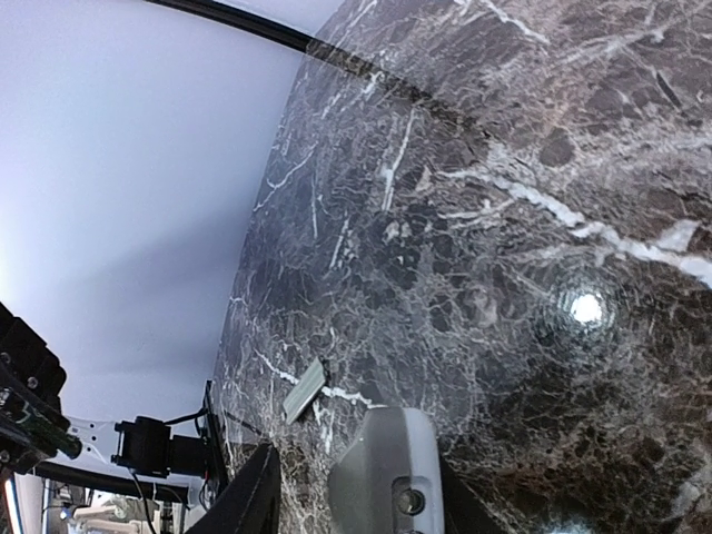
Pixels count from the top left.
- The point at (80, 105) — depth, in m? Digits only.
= 0.55
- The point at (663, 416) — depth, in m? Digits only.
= 0.07
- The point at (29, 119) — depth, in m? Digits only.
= 0.51
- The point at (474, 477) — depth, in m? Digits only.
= 0.12
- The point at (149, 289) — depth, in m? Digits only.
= 0.64
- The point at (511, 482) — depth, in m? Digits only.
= 0.11
